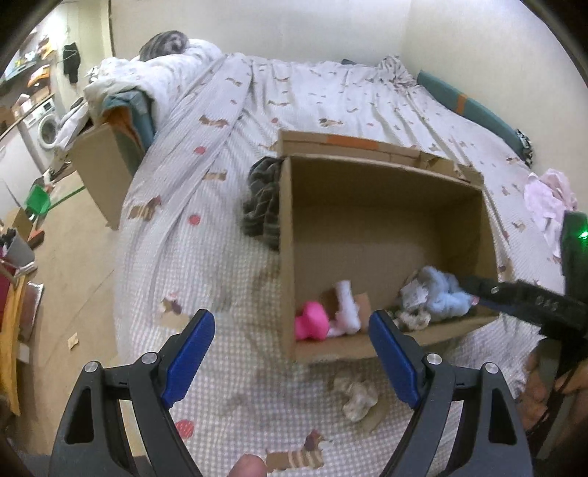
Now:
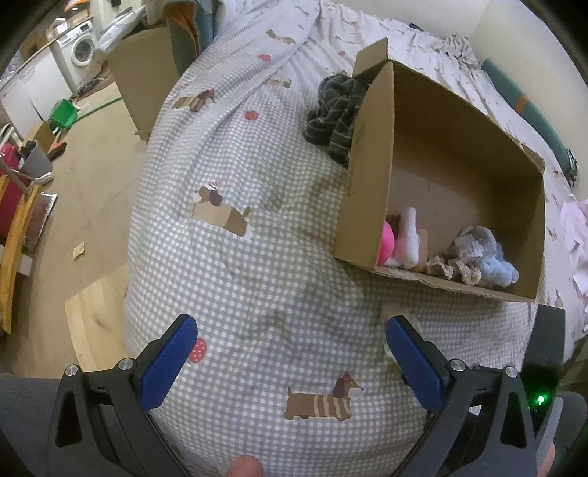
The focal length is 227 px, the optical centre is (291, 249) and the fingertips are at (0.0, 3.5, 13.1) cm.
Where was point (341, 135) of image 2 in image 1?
[271, 226]
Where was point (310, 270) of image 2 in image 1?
[258, 359]
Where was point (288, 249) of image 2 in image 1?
[239, 344]
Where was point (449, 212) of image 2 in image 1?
[390, 264]
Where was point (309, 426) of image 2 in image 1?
[287, 475]
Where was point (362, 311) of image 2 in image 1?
[312, 382]
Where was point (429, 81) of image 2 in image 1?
[328, 161]
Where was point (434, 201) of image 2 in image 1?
[372, 260]
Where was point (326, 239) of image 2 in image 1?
[273, 326]
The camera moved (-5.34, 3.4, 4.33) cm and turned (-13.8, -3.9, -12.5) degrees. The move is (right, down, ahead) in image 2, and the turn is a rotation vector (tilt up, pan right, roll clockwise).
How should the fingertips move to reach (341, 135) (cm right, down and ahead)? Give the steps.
Same point in image 1: (271, 226)
Lens distortion: too large to triangulate
Estimated depth ≈ 24.7 cm
Right of the camera ≈ 6.1 cm
Down from the camera ≈ -14.0 cm
Offset = (right, down, depth) − fingertips = (6.1, -14.0, 24.7) − (0.0, 3.5, 13.1) = (6.1, -17.5, 11.6) cm
Would the fingertips close on that exact spot? no
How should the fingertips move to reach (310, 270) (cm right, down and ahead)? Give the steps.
Same point in image 1: (258, 359)
Lens distortion: too large to triangulate
Estimated depth ≈ 19.5 cm
Right of the camera = (x − centre x) × depth / focal length = (310 − 291) × 19.5 / 227 = 1.6 cm
Down from the camera = (y − centre y) × depth / focal length = (270 − 249) × 19.5 / 227 = 1.8 cm
Offset = (right, down, depth) − fingertips = (1.6, 1.8, 19.5) − (0.0, 3.5, 13.1) = (1.6, -1.7, 6.4) cm
Would the fingertips close on that exact spot? no
